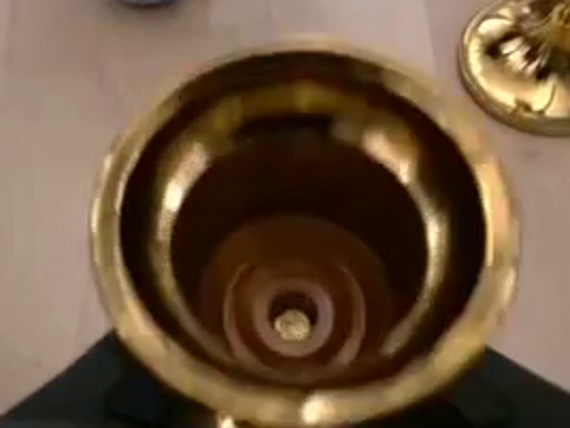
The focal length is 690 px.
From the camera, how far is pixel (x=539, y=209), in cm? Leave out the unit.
26.2

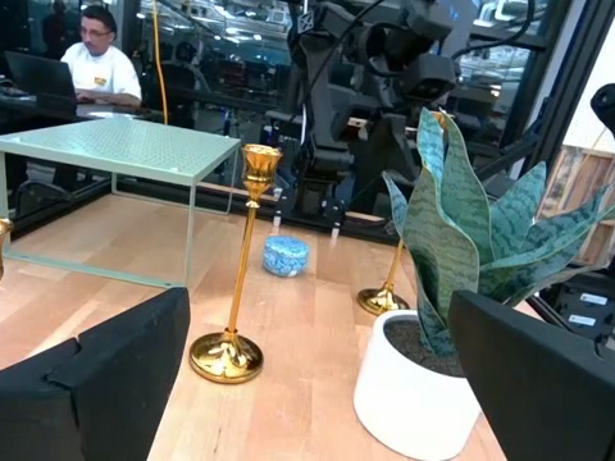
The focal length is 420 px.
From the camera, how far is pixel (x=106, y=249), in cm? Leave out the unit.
52.2

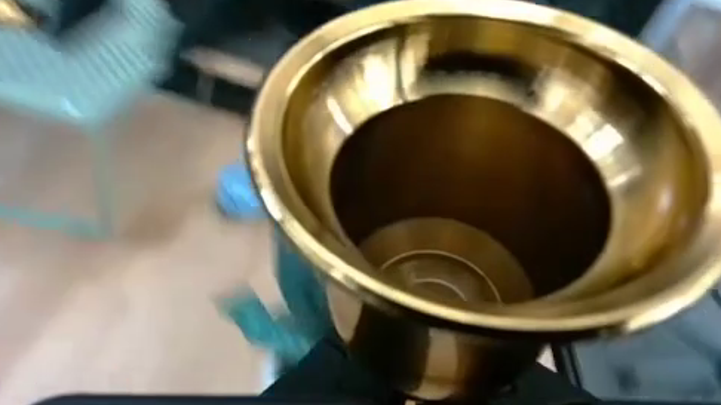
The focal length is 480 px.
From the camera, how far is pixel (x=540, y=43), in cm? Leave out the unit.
8.2

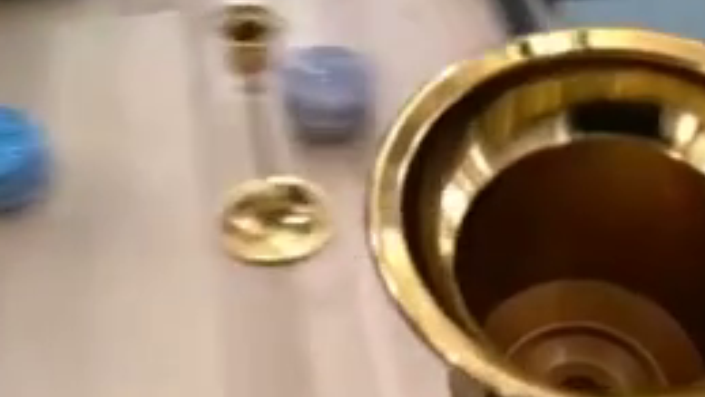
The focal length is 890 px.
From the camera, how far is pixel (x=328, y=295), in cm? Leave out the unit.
53.5

